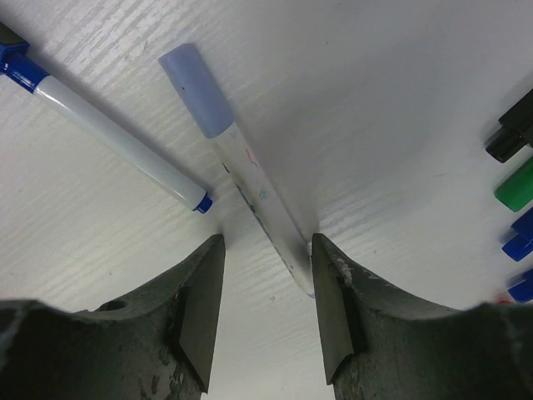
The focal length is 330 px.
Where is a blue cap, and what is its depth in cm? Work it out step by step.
Position in the image: (184, 66)
Edges: (174, 49), (224, 130)
Apparent size = √((224 - 174)² + (130 - 49)²) = 95 px
Physical size ≈ 3.0 cm
Depth = focal length · physical size / apparent size = 330 · 3.0 / 95 = 10.4 cm
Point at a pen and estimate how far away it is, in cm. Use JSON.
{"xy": [17, 66], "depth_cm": 10.1}
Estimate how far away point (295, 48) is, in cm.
11.0
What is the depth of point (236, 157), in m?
0.123
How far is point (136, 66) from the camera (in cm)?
11.1
